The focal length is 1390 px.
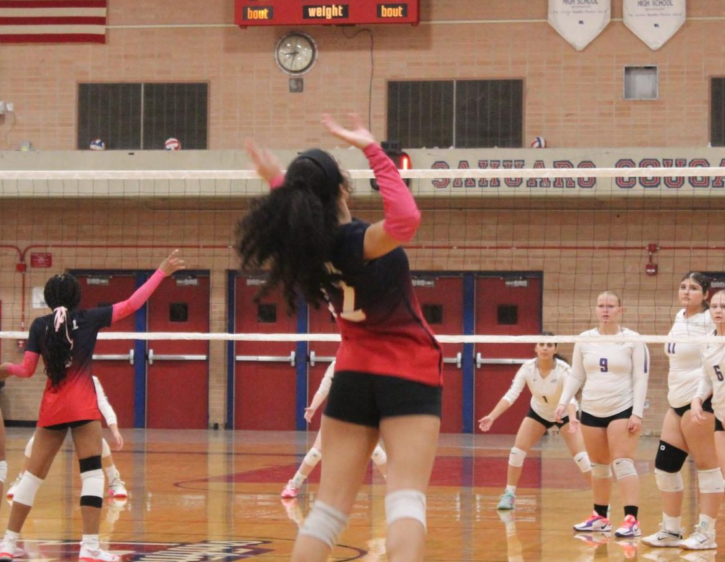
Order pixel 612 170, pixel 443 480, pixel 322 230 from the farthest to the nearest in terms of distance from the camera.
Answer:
1. pixel 443 480
2. pixel 612 170
3. pixel 322 230

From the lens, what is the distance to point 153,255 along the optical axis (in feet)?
69.1

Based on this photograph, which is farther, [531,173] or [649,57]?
[649,57]

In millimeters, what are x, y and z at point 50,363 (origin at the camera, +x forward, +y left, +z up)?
(8269, 1868, -496)

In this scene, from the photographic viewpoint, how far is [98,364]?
21.4 m

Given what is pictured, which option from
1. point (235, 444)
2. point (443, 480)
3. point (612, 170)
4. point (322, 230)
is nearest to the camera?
point (322, 230)

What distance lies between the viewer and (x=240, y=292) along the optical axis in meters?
21.1

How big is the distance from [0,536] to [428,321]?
11.4 meters

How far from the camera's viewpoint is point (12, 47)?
21.4m

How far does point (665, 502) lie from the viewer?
9600mm

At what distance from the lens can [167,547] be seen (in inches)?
366

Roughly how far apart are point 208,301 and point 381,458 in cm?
828

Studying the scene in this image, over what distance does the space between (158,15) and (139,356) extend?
5219 millimetres

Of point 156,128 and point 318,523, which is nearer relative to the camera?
point 318,523

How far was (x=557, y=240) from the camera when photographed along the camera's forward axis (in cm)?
2017

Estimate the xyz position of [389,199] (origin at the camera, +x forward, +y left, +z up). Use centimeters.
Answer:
(432, -8, 25)

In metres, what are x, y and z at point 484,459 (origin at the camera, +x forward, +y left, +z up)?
(16.50, -1.45, -2.12)

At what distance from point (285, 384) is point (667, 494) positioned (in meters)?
11.9

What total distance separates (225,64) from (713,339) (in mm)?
13398

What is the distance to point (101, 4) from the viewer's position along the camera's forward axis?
69.7ft

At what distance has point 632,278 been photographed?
1997 centimetres

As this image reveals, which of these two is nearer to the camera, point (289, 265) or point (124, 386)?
point (289, 265)

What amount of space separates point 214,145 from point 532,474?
8.27m
